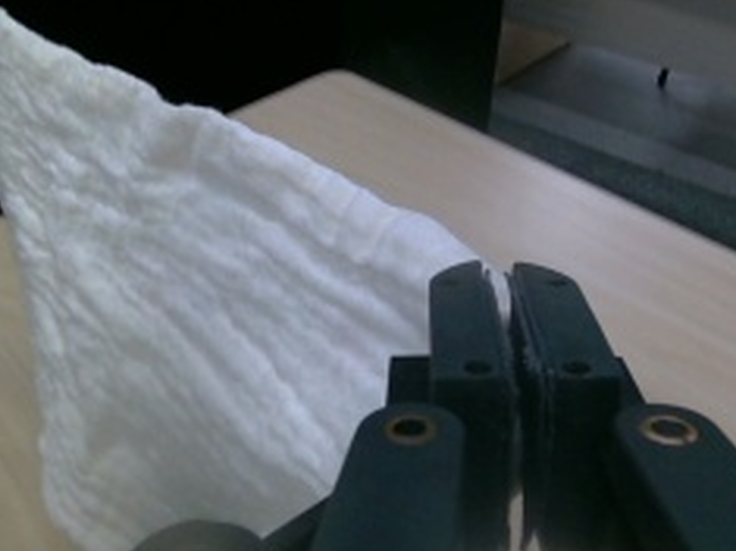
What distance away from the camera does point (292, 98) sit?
644mm

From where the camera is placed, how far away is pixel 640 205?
149.3 cm

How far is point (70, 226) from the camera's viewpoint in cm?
21.4

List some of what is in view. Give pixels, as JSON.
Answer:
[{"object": "cloth", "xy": [183, 314]}]

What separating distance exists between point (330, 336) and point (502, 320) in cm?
6.2

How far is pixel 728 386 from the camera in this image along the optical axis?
0.35 meters

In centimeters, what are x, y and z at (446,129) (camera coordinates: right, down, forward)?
(6.8, -12.4, 57.5)

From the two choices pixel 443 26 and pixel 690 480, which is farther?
pixel 443 26

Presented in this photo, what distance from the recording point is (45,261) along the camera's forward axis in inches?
8.42

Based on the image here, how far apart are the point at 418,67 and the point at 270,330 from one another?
1.19 m

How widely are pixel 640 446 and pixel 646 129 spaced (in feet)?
6.02

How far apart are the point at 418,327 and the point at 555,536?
0.07 m

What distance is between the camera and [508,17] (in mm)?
1633

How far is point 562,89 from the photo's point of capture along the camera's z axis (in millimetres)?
1909

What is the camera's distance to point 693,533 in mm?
52

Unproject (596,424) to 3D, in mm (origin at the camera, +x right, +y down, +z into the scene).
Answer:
(26, 17, 75)

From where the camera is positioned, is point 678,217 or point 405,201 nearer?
point 405,201
